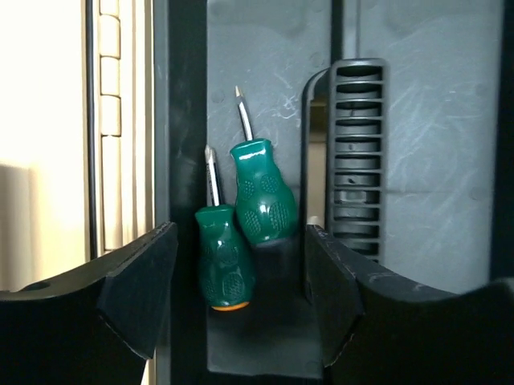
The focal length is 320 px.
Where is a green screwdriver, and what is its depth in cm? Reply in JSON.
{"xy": [226, 269], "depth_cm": 17.6}
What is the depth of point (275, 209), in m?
0.172
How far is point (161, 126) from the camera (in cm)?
15.9
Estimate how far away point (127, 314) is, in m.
0.093
